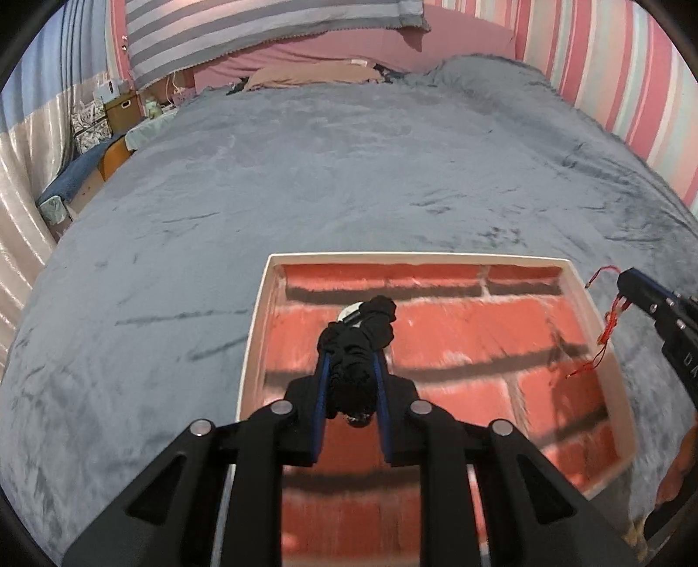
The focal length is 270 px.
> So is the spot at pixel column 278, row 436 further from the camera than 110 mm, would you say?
No.
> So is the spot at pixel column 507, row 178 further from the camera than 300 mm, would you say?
Yes.
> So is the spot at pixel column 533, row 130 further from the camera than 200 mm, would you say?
Yes.
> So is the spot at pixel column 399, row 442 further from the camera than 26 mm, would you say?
Yes.
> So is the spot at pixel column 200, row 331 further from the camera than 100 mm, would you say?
Yes.
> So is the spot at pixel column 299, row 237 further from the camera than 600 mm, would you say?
No.
